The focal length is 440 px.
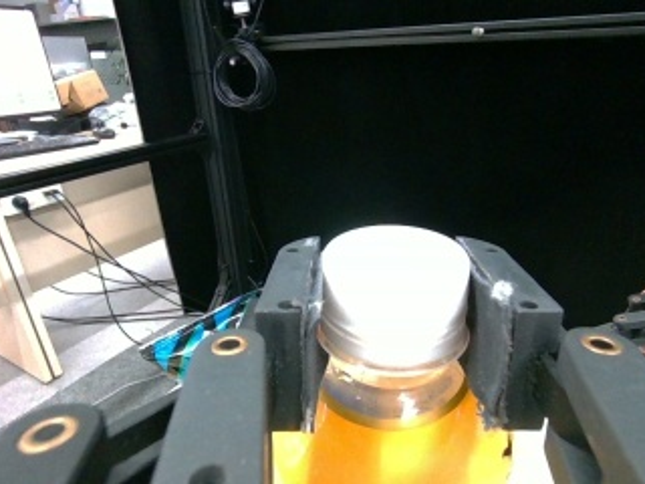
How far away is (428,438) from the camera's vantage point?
75mm

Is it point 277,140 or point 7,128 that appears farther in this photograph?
point 7,128

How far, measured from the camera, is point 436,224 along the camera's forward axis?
3.682 ft

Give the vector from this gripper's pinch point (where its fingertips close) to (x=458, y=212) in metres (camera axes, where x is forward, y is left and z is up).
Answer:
(0.966, -0.325, 0.081)

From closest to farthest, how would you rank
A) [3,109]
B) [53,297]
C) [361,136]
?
[361,136], [3,109], [53,297]

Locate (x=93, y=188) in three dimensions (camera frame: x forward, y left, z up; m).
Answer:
(1.528, 0.769, 0.181)

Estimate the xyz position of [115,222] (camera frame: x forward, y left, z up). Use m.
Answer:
(1.616, 0.736, 0.069)

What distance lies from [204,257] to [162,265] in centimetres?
48.4

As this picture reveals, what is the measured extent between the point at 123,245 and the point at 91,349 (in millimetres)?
419

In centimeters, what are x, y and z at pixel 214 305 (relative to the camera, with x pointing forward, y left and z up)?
(148.4, 35.5, -21.1)

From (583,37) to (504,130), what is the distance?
229 millimetres

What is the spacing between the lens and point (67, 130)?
171.2 cm

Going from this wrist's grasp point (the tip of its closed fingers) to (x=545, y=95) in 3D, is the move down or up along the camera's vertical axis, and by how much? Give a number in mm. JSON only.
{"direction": "up", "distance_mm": 315}

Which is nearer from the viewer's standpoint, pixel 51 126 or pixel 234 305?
pixel 234 305

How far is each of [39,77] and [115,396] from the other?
1.166 metres

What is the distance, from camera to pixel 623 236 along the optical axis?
89.5 centimetres

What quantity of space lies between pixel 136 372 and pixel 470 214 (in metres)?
1.242

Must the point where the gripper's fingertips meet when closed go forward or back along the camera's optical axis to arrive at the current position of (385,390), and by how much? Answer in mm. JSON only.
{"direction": "back", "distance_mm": 36}

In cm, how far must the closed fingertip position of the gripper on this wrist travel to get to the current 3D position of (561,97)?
94.9

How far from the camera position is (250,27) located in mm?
1144

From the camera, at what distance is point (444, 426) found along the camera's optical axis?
2.97 inches

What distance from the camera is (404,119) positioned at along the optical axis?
1.069 meters

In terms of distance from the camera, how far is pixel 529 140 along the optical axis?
0.932 meters

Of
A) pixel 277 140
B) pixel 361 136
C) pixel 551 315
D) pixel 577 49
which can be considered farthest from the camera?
pixel 277 140

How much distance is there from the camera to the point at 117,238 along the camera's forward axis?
1638mm

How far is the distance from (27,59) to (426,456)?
1.978 meters
